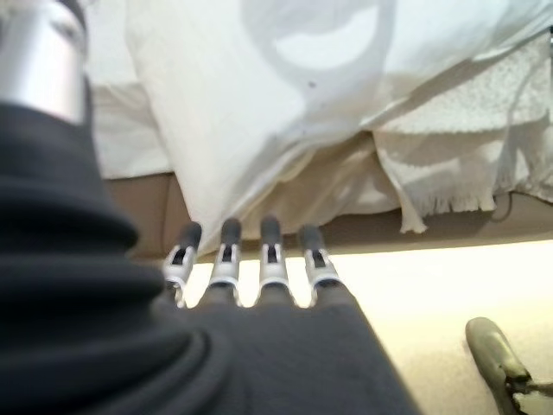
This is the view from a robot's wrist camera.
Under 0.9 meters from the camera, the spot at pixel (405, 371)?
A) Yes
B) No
A)
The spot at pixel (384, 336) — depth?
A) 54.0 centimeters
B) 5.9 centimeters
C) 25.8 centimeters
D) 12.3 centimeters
A)
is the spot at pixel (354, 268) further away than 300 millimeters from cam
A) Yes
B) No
A)
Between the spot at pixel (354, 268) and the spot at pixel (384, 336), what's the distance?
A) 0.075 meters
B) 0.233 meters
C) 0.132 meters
C)
